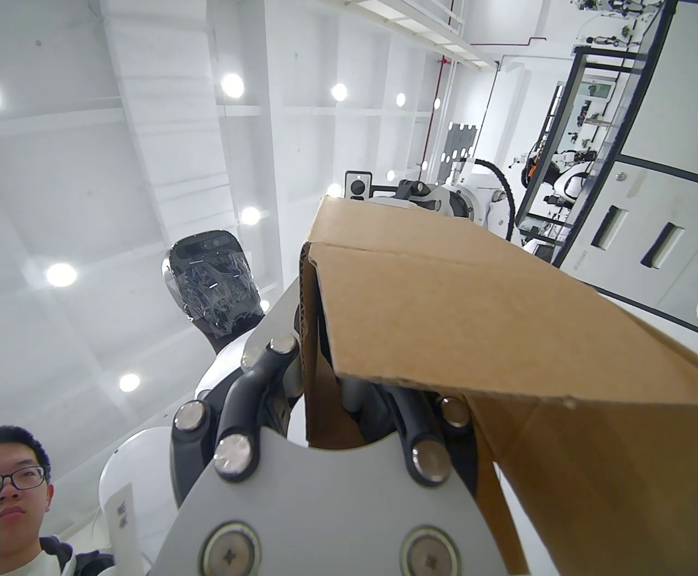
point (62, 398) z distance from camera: 11 feet
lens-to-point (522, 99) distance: 16 feet
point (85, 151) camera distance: 10 feet
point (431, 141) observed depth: 21 feet
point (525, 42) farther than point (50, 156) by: 6 feet
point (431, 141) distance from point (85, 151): 21 feet
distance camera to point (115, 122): 10 feet
